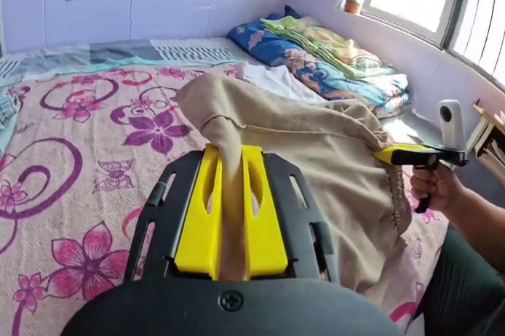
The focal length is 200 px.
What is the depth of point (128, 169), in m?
0.534
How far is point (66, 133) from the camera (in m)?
0.560
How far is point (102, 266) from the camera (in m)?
0.310
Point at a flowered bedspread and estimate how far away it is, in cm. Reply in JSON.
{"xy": [73, 235], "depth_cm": 33.5}
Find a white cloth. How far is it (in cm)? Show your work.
Location: (274, 79)
Endpoints: (239, 63), (320, 96)
Size in pixels = √((320 − 239)² + (96 − 63)²) = 87 px
Actual size ≈ 52.2 cm
Distance from the camera = focal length × actual size ÷ size in pixels = 200 × 52.2 ÷ 87 = 120.0 cm
